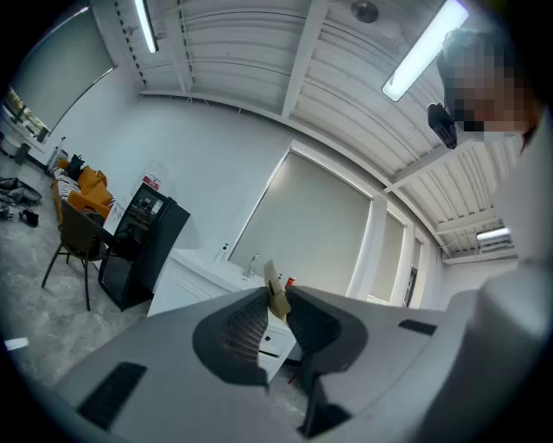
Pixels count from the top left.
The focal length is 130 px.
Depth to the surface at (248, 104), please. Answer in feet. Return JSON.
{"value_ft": 4.7}

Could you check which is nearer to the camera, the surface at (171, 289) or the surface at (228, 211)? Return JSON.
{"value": "surface at (171, 289)"}

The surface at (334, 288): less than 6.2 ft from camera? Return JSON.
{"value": true}

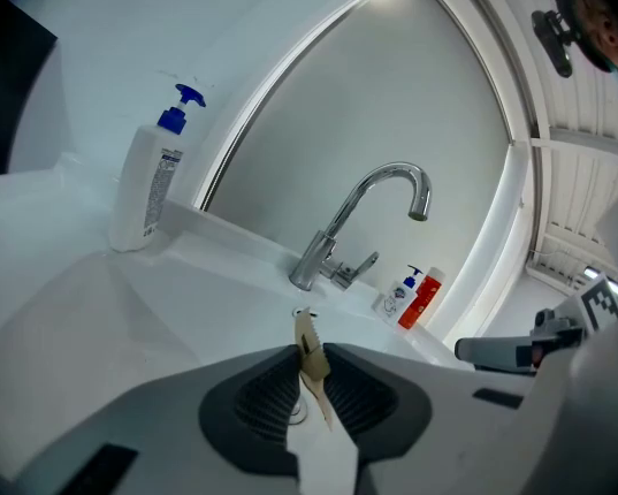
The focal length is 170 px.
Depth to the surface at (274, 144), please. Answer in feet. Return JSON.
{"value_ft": 1.3}

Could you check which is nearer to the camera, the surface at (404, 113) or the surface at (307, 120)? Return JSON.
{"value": "surface at (307, 120)"}

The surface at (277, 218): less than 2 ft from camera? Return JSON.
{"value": true}

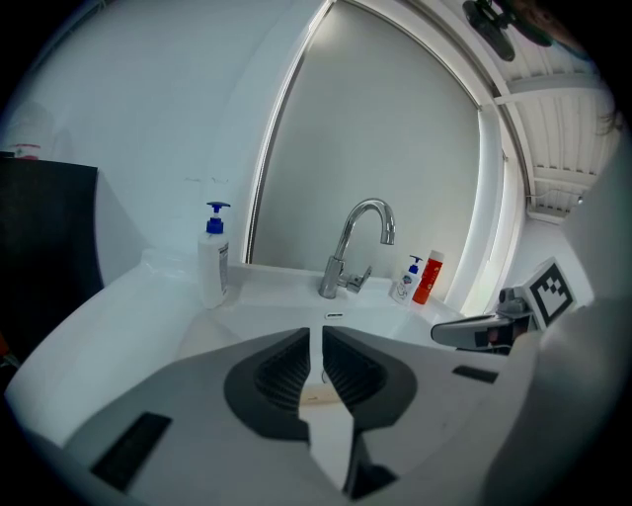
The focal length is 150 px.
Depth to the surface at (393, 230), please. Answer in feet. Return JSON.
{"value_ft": 0.7}

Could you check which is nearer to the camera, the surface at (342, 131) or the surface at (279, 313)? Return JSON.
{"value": "surface at (279, 313)"}

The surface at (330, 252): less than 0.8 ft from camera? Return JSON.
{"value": false}

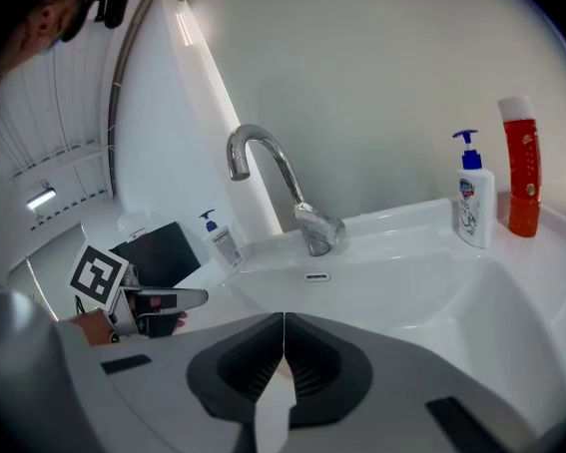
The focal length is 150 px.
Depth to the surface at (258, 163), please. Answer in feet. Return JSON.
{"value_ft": 1.8}

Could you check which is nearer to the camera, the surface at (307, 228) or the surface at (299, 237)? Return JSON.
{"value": "surface at (307, 228)"}

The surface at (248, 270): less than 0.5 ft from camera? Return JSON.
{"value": false}

